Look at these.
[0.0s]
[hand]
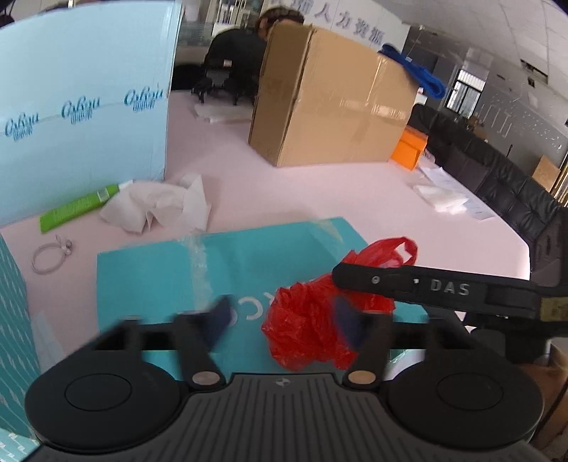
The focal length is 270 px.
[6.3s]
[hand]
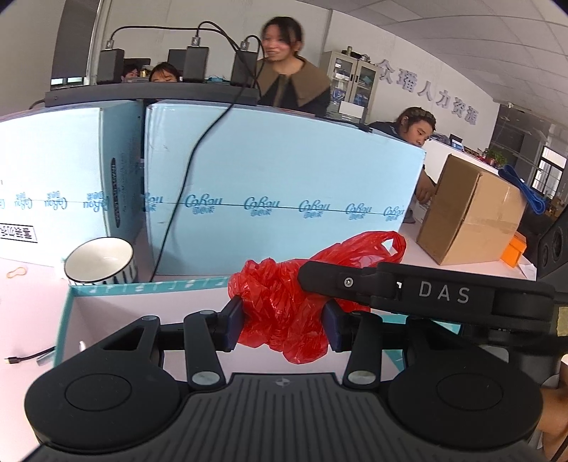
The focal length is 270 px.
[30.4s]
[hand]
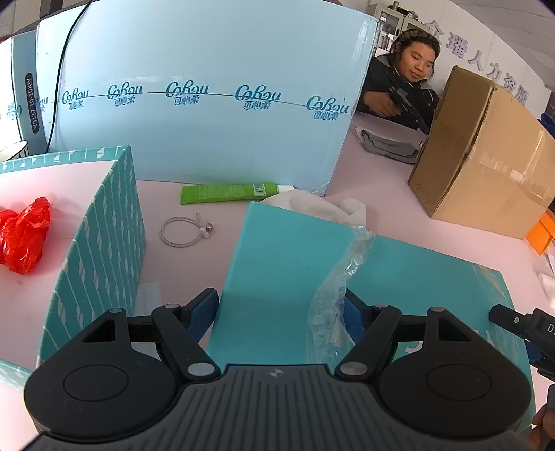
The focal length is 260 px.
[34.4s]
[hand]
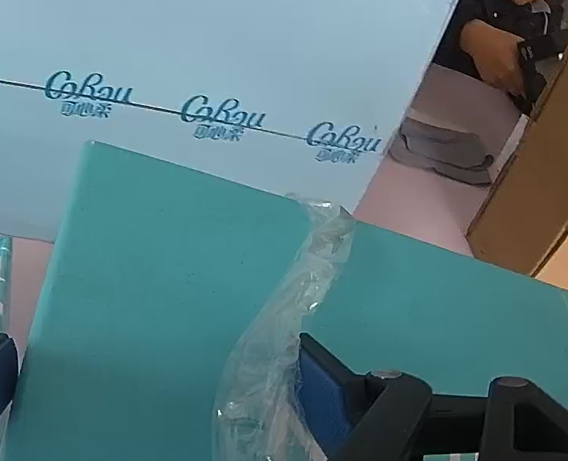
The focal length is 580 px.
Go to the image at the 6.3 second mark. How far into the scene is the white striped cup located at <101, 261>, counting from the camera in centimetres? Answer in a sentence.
From where the picture was taken, the white striped cup located at <101, 261> is about 33.4 cm away.

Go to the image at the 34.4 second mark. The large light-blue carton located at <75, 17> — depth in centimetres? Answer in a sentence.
The estimated depth of the large light-blue carton located at <75, 17> from the camera is 29.9 cm.

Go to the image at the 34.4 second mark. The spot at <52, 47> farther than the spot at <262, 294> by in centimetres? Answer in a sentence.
The additional distance from the camera to the spot at <52, 47>, beyond the spot at <262, 294>, is 14.1 cm.

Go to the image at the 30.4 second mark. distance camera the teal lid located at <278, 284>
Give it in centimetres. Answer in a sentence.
The teal lid located at <278, 284> has a depth from the camera of 14.9 cm.

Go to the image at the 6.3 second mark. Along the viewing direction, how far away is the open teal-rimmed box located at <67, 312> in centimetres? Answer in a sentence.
The z-distance from the camera to the open teal-rimmed box located at <67, 312> is 18.6 cm.

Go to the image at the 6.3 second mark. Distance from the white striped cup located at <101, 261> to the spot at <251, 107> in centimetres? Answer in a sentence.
The straight-line distance between the spot at <251, 107> and the white striped cup located at <101, 261> is 32.2 cm.

